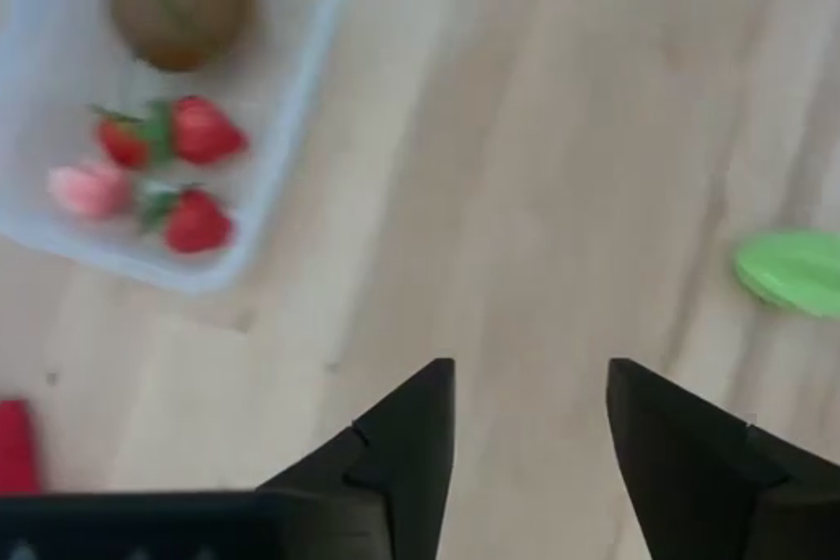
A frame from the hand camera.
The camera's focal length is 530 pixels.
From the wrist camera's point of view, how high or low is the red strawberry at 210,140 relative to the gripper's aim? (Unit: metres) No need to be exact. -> 0.04m up.
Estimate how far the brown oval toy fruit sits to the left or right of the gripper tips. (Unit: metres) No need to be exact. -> 0.15m to the left.
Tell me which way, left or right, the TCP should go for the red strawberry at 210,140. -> Left.
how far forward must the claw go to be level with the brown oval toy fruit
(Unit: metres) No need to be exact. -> 0.16m.
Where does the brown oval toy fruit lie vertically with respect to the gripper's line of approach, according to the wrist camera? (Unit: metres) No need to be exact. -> 0.09m up.
